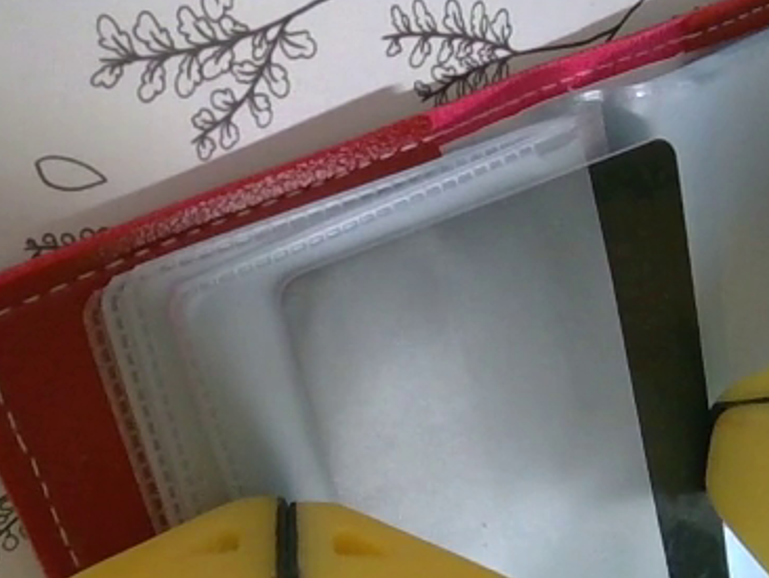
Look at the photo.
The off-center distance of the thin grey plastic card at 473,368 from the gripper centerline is 2.3 centimetres right.
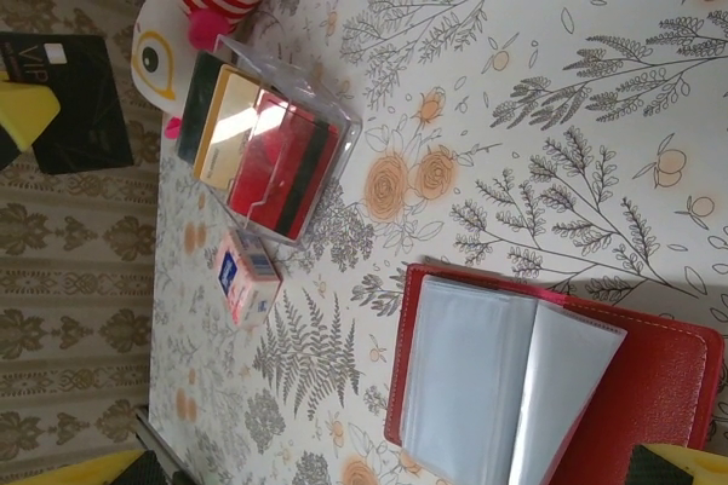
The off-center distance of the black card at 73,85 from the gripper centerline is 19.8 centimetres left.
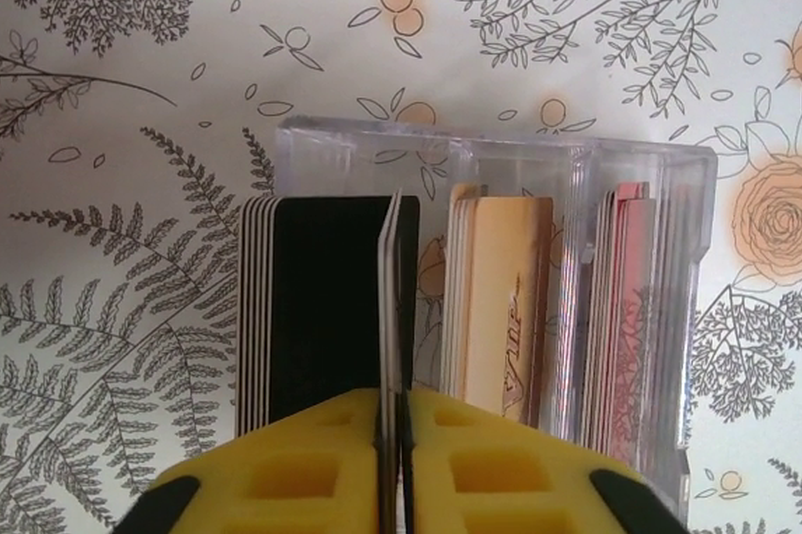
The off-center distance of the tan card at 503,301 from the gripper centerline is 2.4 centimetres right.
